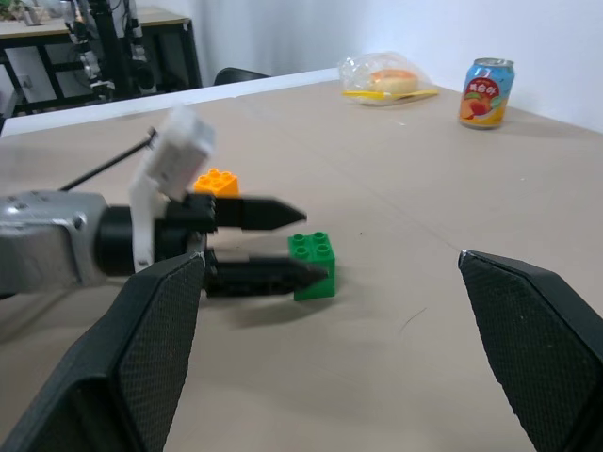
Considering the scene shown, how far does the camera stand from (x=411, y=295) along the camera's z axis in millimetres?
267

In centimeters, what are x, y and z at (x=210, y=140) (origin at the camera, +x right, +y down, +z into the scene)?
(-4.7, -4.6, 20.2)

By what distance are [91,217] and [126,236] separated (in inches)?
0.87

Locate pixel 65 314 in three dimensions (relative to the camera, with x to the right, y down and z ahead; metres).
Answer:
(-0.163, 0.063, 0.259)

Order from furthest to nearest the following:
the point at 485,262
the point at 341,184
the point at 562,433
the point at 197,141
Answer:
1. the point at 341,184
2. the point at 197,141
3. the point at 485,262
4. the point at 562,433

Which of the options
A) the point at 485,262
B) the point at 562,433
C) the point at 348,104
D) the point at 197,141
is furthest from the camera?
the point at 348,104

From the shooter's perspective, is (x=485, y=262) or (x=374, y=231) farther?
(x=374, y=231)

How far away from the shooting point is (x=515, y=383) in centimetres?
7.8

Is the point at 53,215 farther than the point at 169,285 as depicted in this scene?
Yes

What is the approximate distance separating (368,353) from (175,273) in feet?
0.58

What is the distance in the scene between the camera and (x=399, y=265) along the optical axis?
294 mm

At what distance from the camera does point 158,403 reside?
69mm

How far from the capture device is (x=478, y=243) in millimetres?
314

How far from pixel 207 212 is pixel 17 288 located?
4.59 inches

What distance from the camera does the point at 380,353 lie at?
0.23 m

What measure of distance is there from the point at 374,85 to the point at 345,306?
526 millimetres

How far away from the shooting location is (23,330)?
24.9 centimetres

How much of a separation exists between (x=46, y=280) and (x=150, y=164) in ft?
0.31

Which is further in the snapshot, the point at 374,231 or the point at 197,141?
the point at 374,231

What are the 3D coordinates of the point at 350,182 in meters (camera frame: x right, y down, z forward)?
(0.059, -0.049, 0.416)

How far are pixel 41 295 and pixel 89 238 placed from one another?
108mm

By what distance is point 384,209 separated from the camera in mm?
365

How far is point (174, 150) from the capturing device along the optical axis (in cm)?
19.0
